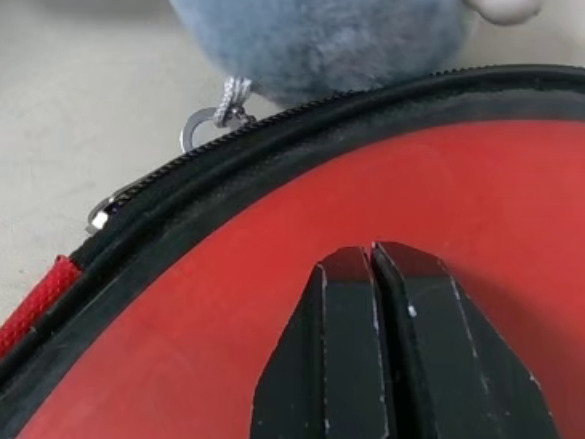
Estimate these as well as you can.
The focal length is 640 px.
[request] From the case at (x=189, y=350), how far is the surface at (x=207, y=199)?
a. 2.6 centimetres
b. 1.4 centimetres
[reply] a
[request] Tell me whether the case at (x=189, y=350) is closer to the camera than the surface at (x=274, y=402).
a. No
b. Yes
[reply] a
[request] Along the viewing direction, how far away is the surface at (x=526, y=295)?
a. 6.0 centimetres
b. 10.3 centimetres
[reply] b
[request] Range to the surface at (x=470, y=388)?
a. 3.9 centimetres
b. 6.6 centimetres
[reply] b
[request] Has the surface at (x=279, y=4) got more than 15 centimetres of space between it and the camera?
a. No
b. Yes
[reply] a
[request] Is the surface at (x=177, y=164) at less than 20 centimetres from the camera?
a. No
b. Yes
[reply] b
